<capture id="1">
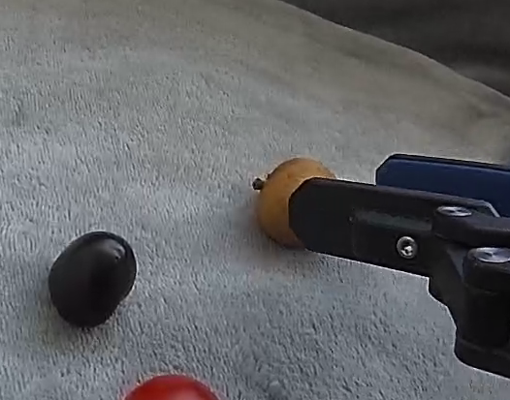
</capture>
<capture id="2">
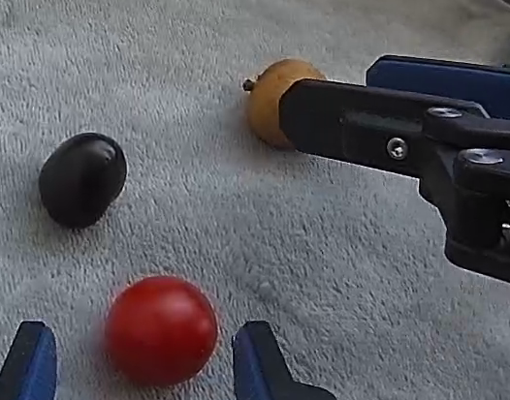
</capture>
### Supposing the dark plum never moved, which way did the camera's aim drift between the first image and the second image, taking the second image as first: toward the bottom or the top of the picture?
the top

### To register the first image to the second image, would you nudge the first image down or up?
up

